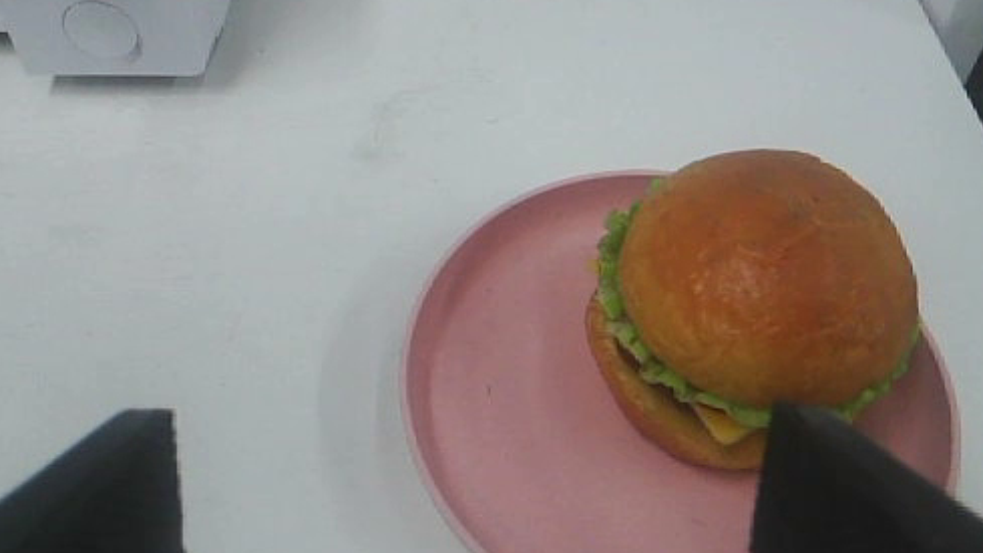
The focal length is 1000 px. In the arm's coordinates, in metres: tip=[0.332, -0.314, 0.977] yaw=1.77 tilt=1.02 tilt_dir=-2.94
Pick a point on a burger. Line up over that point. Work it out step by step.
Burger: pixel (758, 300)
Going straight down, the gripper lands: below the image
Offset right in the image ~ 0.101 m
Offset up in the image ~ 0.131 m
Image right, in the arm's axes = (cos(yaw), sin(yaw)) = (cos(1.77), sin(1.77)) = (-0.198, 0.980)
Image up, in the arm's axes = (-sin(yaw), cos(yaw)) = (-0.980, -0.198)
Move = offset right * image right + offset up * image up = 0.101 * (-0.198, 0.980) + 0.131 * (-0.980, -0.198) = (-0.148, 0.073) m
New position = tip + move = (0.332, -0.314) + (-0.148, 0.073) = (0.184, -0.241) m
Distance to move = sqrt((-0.148)**2 + 0.073**2) = 0.165 m
Already lined up (within 0.02 m)? 0.165 >= 0.02, so no
